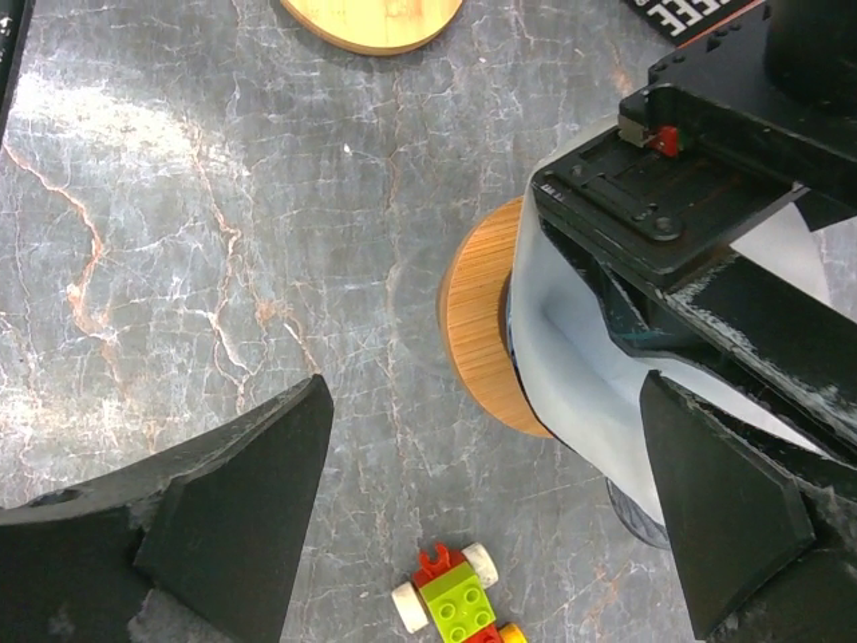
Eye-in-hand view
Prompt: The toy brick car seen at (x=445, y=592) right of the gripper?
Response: No.

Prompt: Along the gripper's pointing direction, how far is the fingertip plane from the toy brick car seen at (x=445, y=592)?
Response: About 0.006 m.

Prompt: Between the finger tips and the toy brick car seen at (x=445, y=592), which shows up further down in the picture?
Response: The toy brick car seen at (x=445, y=592).

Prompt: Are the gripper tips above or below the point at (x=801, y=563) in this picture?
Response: Above.

